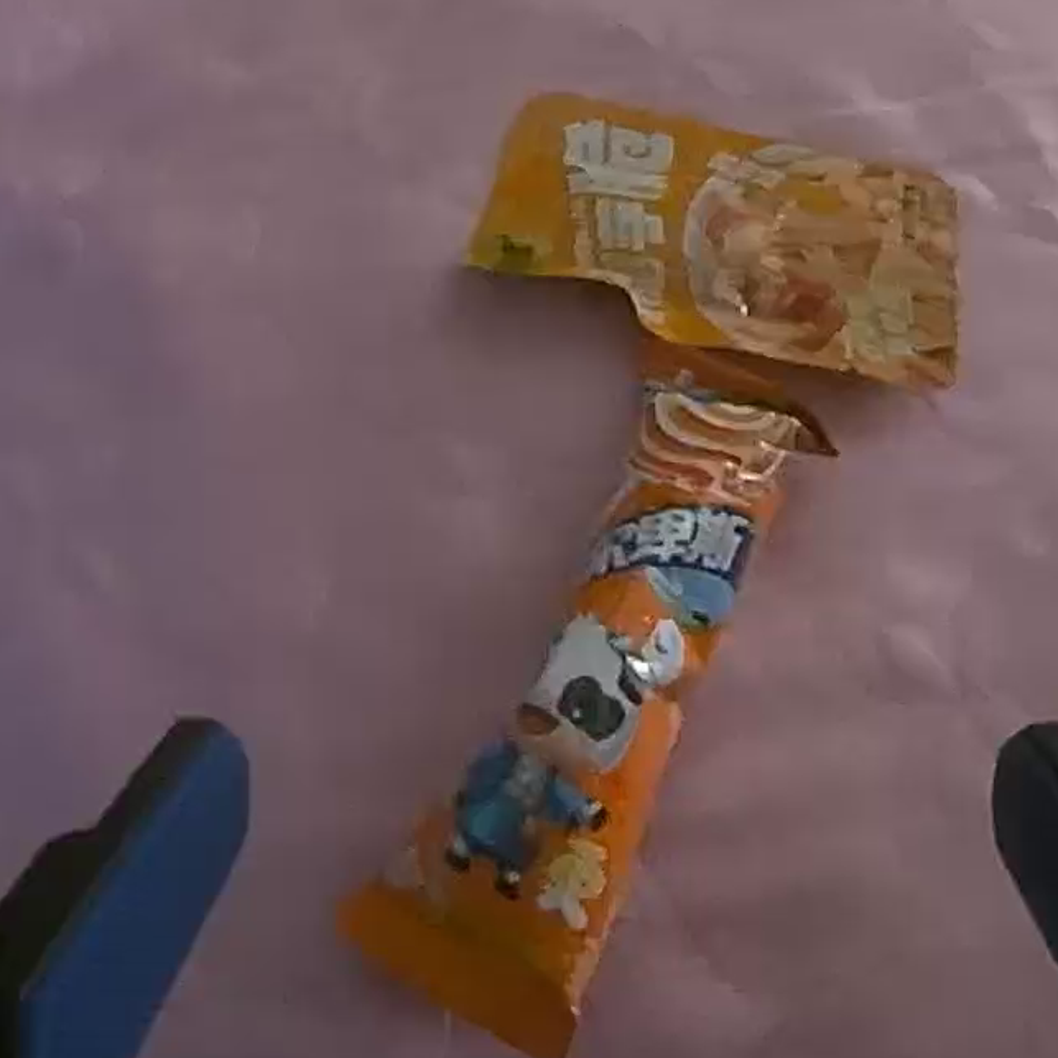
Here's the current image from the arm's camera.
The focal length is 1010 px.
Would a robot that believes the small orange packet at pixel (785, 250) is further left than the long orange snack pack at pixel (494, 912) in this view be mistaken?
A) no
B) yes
B
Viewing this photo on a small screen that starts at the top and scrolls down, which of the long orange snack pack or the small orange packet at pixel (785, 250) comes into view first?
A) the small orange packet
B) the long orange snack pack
A
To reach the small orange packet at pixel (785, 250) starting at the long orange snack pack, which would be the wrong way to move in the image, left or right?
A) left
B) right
A
